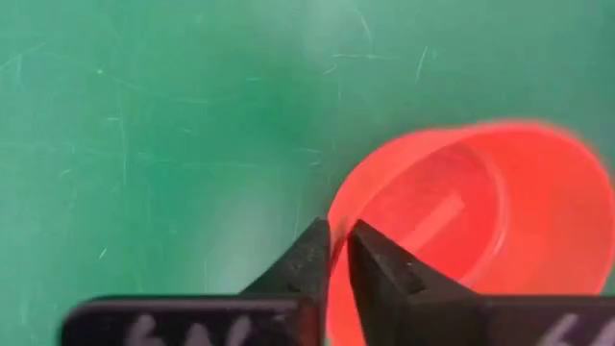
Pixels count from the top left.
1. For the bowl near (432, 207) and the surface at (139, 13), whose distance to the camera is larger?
the bowl near (432, 207)
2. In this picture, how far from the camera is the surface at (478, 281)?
approximately 13.8cm
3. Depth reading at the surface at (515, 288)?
approximately 13.6cm
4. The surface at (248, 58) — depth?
approximately 12.2cm
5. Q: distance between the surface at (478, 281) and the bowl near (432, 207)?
approximately 4.1cm
